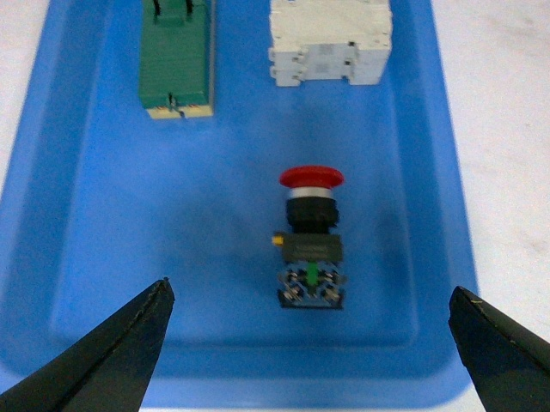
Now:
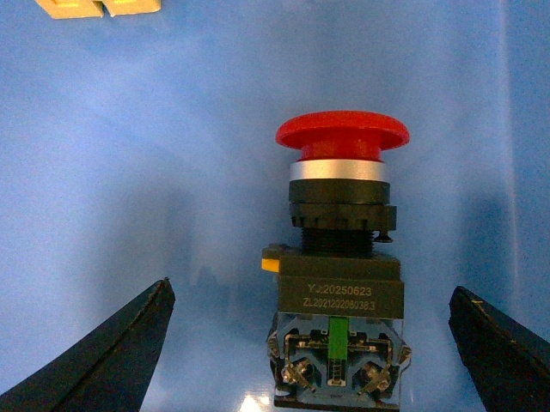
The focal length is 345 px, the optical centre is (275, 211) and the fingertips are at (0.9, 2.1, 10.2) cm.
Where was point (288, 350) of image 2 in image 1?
[288, 281]
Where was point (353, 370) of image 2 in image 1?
[320, 289]
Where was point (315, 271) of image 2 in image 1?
[299, 240]
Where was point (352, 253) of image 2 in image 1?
[318, 232]
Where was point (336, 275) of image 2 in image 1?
[310, 242]
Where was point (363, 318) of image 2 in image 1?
[324, 262]
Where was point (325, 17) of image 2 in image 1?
[302, 117]
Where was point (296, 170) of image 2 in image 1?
[290, 194]
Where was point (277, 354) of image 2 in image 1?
[282, 282]
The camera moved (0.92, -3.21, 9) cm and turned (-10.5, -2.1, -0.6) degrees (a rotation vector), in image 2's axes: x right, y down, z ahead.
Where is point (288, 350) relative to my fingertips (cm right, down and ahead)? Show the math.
Same point in image 1: (288, 281)
Lens distortion: small
Corrected for the turn = (288, 281) rotated by (10.5, 2.1, 0.6) degrees = (300, 217)
Shift in y = 217 − 350 = -133 px
Pixels from centre = 217 − 211 = 6 px
Depth = (focal length × move down − pixels from centre × move ahead) ÷ shift = (345 × (-3.21) − 6 × 9) ÷ (-133) = (-1107.45 − 54) ÷ (-133) = -1161.45 ÷ (-133) = 8.7 cm
Right of the camera = (x − centre x) × depth ÷ focal length = (288 − 275) × 8.7 ÷ 345 = 0.3 cm
Down from the camera = (y − centre y) × depth ÷ focal length = (350 − 211) × 8.7 ÷ 345 = 3.5 cm
Offset = (right, down, depth) − fingertips = (0.3, 3.5, 8.7) − (0.9, 2.1, 10.2) = (-0.6, 1.4, -1.5) cm
Would the fingertips close on that exact spot? yes
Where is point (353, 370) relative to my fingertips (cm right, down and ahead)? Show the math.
Same point in image 1: (320, 289)
Lens distortion: small
Corrected for the turn = (320, 289) rotated by (10.5, 2.1, 0.6) degrees = (331, 225)
Shift in y = 225 − 370 = -145 px
Pixels from centre = 225 − 211 = 14 px
Depth = (focal length × move down − pixels from centre × move ahead) ÷ shift = (345 × (-3.21) − 14 × 9) ÷ (-145) = (-1107.45 − 126) ÷ (-145) = -1233.45 ÷ (-145) = 8.5 cm
Right of the camera = (x − centre x) × depth ÷ focal length = (353 − 275) × 8.5 ÷ 345 = 1.9 cm
Down from the camera = (y − centre y) × depth ÷ focal length = (370 − 211) × 8.5 ÷ 345 = 3.9 cm
Offset = (right, down, depth) − fingertips = (1.9, 3.9, 8.5) − (0.9, 2.1, 10.2) = (1.0, 1.8, -1.7) cm
Would the fingertips close on that exact spot? yes
